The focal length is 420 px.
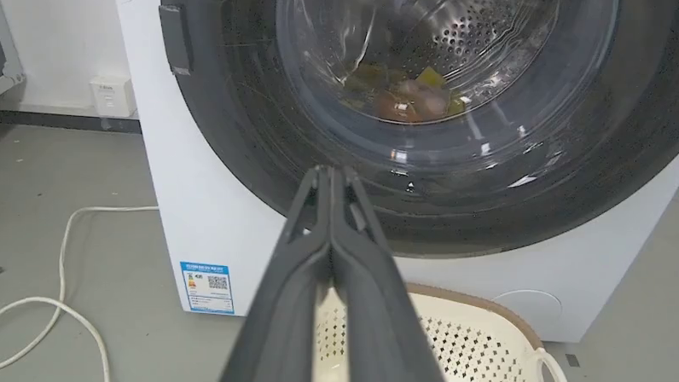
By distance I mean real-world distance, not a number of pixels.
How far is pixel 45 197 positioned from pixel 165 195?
1.945ft

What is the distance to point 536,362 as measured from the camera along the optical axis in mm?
502

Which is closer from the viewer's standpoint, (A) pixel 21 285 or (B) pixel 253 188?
(B) pixel 253 188

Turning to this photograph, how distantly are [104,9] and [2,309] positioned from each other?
664mm

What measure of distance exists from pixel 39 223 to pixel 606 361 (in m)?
1.068

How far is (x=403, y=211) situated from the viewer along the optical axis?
46.9cm

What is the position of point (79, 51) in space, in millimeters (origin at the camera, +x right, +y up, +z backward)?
(-651, 347, -1000)

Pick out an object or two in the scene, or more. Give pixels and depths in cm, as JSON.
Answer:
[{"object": "door", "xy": [655, 137], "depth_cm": 38.2}]

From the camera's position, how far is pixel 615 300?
76.2 cm

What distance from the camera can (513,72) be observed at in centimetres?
43.4

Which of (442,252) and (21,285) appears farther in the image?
(21,285)

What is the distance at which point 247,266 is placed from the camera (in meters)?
0.591

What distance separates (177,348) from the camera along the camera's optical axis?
2.135 feet

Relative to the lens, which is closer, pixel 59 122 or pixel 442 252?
pixel 442 252

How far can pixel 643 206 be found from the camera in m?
0.487

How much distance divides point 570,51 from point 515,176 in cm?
13.6

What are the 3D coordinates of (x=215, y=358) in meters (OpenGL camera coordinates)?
(-0.185, -0.249, -0.641)

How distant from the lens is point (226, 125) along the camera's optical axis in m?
0.419
